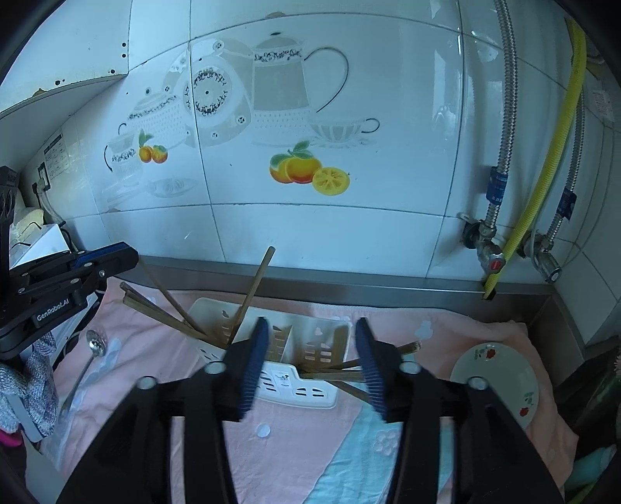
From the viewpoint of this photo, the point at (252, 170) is 28.5 cm away.
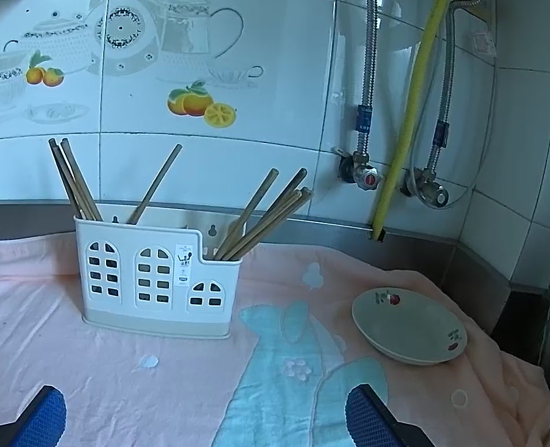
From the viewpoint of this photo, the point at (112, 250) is 36.2 cm away.
